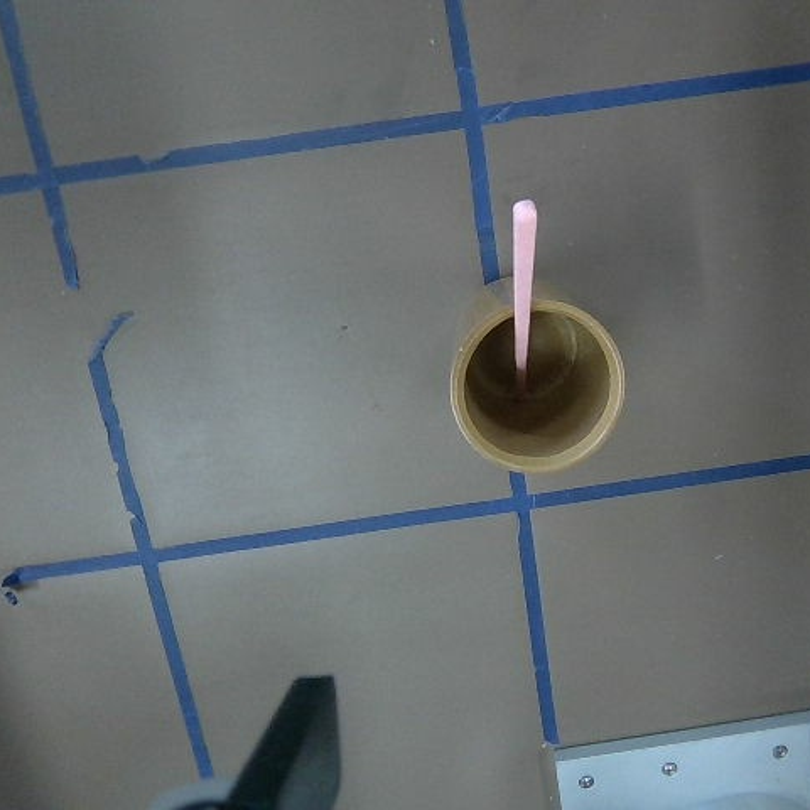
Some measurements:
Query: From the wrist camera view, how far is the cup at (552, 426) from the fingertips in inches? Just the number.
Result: 10.5
